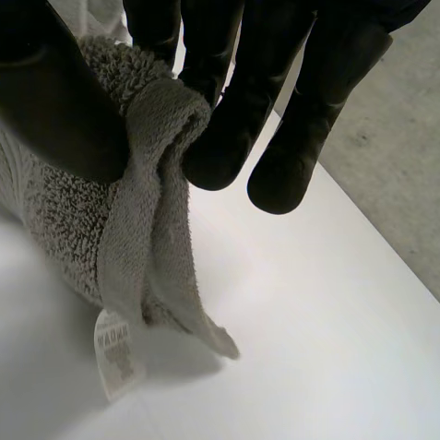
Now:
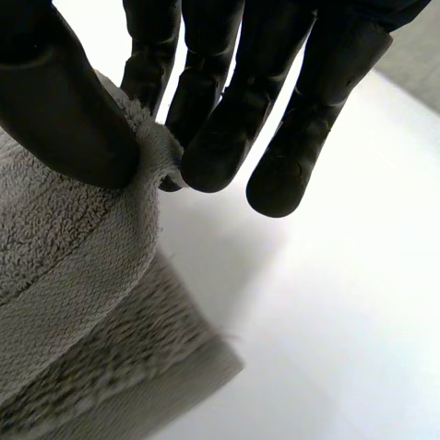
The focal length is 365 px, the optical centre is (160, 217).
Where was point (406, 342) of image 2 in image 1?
out of view
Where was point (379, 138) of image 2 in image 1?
[320, 257]
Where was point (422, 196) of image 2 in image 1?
[343, 321]
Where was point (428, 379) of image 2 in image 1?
out of view
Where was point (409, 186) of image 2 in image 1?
[333, 310]
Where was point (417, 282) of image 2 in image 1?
[314, 408]
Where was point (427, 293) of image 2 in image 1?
[320, 420]
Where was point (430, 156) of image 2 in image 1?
[361, 279]
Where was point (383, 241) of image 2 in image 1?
[295, 363]
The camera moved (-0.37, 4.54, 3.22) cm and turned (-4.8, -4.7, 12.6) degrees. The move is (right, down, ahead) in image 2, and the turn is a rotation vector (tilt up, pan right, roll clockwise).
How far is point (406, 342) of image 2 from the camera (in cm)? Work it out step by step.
In image 1: out of view, so can't triangulate
Estimated depth: about 19.1 cm
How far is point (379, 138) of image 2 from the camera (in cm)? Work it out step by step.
In image 1: (320, 257)
Lens distortion: small
With the camera's turn undone = (320, 257) rotated by (4.8, 4.7, -12.6) degrees = (358, 187)
Shift in y = 187 - 138 = 49 px
Pixels from centre = 187 - 217 = -30 px
Depth = (focal length * move down - pixels from centre * move ahead) / shift = (365 * 4.54 - (-30) * 3.22) / 49 = (1657.1 - (-96.6)) / 49 = 1753.7 / 49 = 35.8 cm
